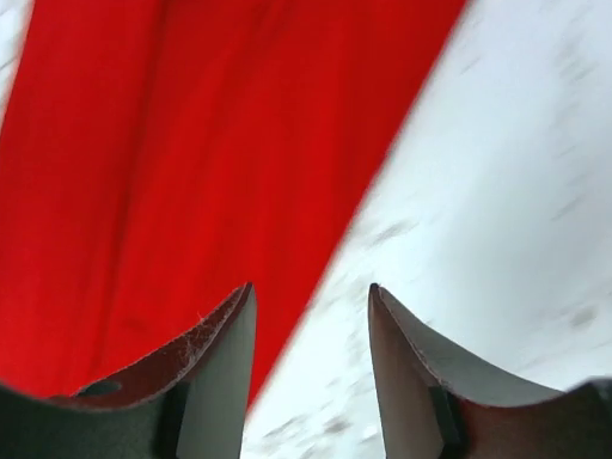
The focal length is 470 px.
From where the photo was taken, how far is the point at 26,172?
0.334 meters

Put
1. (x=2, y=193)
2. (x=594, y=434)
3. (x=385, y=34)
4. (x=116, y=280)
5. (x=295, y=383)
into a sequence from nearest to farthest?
1. (x=594, y=434)
2. (x=385, y=34)
3. (x=295, y=383)
4. (x=116, y=280)
5. (x=2, y=193)

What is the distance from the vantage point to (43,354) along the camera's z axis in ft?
1.162

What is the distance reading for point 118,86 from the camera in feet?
0.962

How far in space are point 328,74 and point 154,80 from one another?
109mm

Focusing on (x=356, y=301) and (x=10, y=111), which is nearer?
(x=356, y=301)

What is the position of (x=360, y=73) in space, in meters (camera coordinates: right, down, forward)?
(0.028, -0.081, 0.243)

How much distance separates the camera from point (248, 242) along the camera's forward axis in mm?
282

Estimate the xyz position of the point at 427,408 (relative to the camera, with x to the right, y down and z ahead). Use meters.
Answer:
(0.019, 0.027, 0.071)

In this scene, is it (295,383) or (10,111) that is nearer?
(295,383)

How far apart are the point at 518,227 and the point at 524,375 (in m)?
0.079

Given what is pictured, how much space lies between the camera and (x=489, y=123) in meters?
0.230

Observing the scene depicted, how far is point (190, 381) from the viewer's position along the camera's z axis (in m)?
0.077

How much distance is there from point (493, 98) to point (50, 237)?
0.303 metres

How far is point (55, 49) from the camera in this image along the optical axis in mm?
308

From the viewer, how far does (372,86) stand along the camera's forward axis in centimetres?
24.3

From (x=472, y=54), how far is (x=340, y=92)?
0.069 m

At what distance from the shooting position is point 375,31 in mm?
237

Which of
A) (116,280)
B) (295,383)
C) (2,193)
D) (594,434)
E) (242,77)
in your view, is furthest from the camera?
(2,193)

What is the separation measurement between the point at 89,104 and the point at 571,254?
297mm

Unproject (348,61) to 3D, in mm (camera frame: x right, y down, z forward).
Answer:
(22, -88, 244)

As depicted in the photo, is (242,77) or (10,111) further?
(10,111)

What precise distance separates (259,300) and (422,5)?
0.186 m
